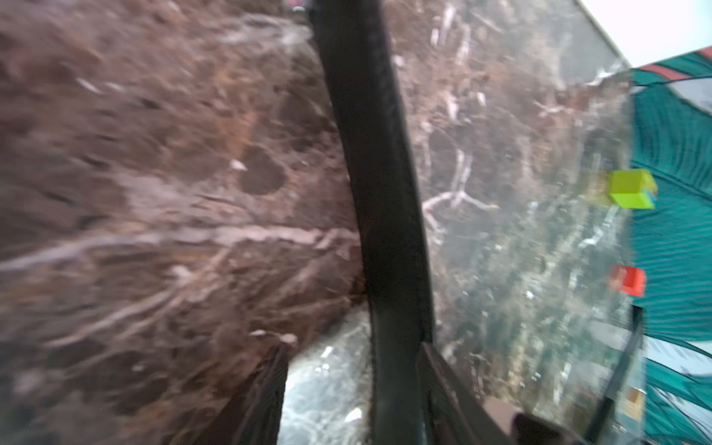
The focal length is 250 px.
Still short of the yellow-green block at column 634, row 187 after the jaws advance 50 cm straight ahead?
nope
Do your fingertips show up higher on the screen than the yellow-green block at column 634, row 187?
Nope.
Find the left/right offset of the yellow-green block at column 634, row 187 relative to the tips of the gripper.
My estimate is 0.330 m to the right.
